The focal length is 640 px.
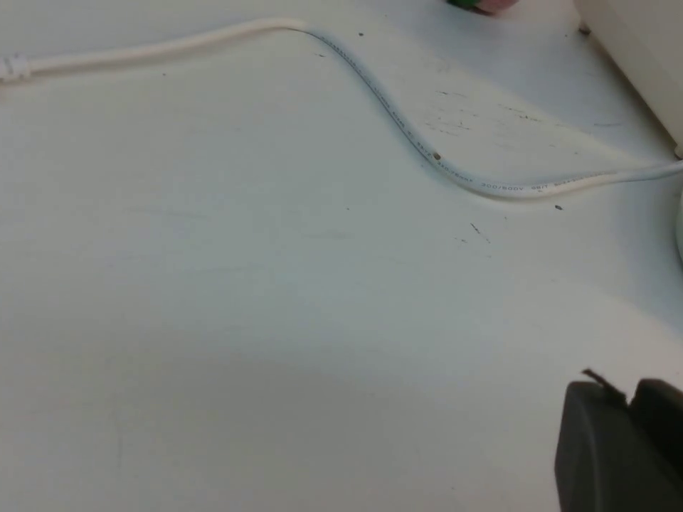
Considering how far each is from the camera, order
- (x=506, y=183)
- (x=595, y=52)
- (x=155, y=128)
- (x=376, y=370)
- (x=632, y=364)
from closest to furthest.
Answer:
(x=376, y=370) → (x=632, y=364) → (x=155, y=128) → (x=506, y=183) → (x=595, y=52)

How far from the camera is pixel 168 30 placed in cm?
37.0

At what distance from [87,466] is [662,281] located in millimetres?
275

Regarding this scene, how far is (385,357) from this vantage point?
24.4 cm

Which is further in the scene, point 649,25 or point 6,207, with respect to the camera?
point 649,25

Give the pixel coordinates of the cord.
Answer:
(402, 128)

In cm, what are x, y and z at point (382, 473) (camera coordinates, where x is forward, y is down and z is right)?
(21.1, 7.2, 1.4)

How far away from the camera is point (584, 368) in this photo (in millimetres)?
266

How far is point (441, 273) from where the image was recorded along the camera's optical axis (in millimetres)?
285

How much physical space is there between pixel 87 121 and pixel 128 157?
1.16 inches

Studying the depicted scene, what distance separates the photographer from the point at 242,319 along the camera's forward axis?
240 mm

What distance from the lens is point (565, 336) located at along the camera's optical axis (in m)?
0.277

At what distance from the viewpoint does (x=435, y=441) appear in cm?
22.4

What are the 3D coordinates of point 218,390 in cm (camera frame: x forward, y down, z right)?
(21.8, 4.5, -4.1)

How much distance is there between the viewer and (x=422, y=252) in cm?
29.2

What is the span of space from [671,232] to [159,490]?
0.987ft

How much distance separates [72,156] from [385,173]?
144 mm

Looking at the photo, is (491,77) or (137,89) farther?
(491,77)
